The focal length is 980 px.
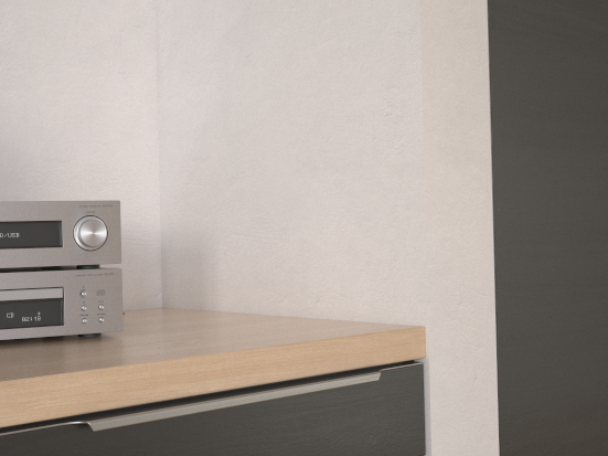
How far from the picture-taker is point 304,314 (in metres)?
1.47

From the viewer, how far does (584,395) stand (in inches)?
61.7

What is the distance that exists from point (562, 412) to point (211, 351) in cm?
69

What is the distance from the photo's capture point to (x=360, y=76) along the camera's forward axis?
1.38 meters

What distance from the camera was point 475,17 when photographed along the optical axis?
1.38 metres

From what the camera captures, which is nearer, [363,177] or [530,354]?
[363,177]

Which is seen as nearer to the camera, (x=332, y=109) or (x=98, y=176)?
(x=332, y=109)

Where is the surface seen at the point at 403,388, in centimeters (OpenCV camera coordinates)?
(13, 21, 127)

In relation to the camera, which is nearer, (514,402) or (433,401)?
(433,401)

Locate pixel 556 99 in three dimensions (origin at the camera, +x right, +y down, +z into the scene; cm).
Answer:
(39, -20, 153)

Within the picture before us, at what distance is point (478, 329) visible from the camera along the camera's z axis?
54.0 inches

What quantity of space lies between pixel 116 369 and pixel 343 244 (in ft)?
1.69

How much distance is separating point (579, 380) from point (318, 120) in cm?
58

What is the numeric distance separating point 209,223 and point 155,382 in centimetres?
65

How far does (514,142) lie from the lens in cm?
145

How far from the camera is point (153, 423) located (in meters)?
1.00

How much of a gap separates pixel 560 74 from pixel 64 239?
809mm

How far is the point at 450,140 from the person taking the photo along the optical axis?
1338 mm

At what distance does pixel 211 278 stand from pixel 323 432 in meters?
0.52

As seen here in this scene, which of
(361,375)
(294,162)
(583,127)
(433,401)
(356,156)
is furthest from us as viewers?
(583,127)

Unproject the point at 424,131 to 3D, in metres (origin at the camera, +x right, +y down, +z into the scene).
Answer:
(0.16, -0.13, 1.30)

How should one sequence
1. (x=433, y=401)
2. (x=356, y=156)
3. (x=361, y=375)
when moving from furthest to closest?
(x=356, y=156) > (x=433, y=401) > (x=361, y=375)

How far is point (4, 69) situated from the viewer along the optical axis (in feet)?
5.02
